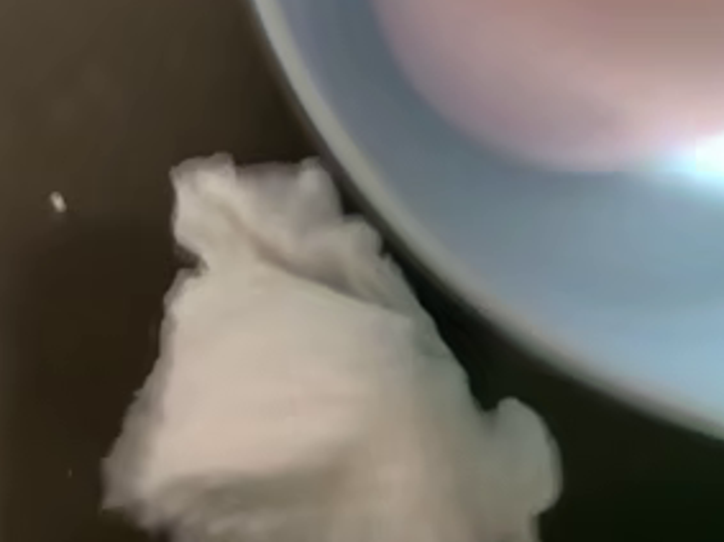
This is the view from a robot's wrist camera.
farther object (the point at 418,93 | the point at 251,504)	point at 418,93
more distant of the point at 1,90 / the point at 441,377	point at 1,90
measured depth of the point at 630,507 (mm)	120
